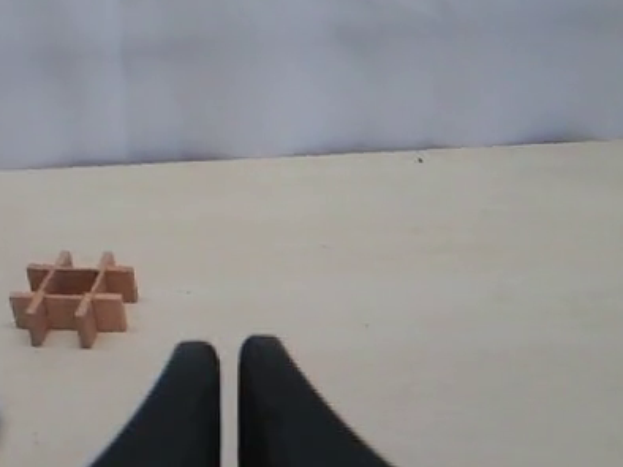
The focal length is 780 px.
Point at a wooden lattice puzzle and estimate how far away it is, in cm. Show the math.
Position in the image: (81, 299)
Edges: (10, 299), (136, 299)
Span in pixels = 136 − 10 = 126 px
Physical span ≈ 8.3 cm
Distance = focal length × physical span / span in pixels = 780 × 8.3 / 126 = 51.4 cm
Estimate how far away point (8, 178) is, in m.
0.728
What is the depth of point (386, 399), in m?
0.422
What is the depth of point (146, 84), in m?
0.696
